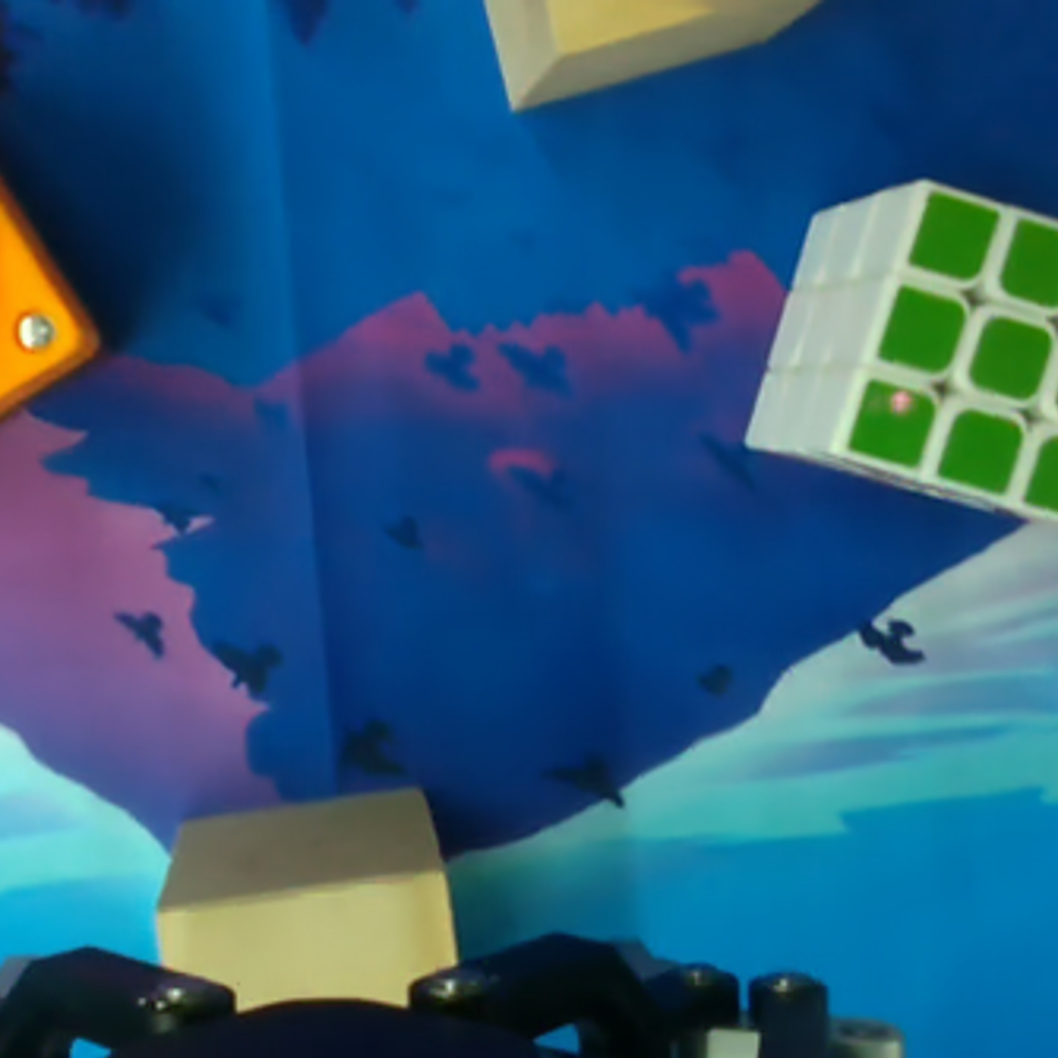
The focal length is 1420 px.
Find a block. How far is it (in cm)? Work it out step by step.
Location: (307, 889)
Edge pixels: (159, 928), (447, 890)
Size in pixels = sqrt((447 - 159)^2 + (928 - 890)^2) = 290 px
True size ≈ 5.6 cm
Depth = focal length * true size / size in pixels = 1420 * 5.6 / 290 = 27.4 cm
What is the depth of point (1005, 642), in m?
0.343
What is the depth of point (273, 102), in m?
0.320
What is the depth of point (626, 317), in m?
0.330
